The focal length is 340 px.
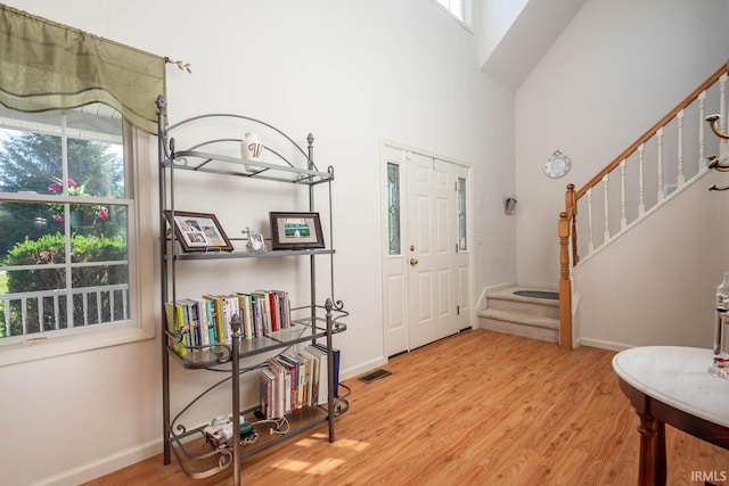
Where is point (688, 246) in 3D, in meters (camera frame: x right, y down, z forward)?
(3.02, 0.03, 3.15)

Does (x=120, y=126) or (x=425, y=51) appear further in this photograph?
(x=425, y=51)

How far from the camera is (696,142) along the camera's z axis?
12.9 feet

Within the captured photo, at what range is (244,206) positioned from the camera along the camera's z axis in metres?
2.30

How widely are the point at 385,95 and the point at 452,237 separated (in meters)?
1.85

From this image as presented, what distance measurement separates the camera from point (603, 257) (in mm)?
3590

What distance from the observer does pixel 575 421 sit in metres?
2.20

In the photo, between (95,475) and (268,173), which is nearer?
(95,475)

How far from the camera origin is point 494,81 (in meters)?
4.93

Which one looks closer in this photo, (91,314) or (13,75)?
(13,75)

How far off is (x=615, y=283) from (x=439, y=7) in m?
3.64

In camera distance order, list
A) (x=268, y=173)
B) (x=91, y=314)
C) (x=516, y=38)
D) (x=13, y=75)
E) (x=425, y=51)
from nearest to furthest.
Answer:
1. (x=13, y=75)
2. (x=91, y=314)
3. (x=268, y=173)
4. (x=425, y=51)
5. (x=516, y=38)

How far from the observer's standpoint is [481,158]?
4.64m

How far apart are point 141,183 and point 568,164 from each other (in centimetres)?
518

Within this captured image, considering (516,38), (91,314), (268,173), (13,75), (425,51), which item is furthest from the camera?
(516,38)

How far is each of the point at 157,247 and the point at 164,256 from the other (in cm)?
21

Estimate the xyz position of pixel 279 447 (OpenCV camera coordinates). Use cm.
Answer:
(-50, 122, 201)

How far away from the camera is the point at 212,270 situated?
7.03ft

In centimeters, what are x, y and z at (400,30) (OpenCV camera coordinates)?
(37, -219, 348)

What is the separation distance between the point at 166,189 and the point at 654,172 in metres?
5.25

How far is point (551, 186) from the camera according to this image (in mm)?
4992

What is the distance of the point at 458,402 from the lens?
98.3 inches

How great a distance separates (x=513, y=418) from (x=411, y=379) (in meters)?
0.88
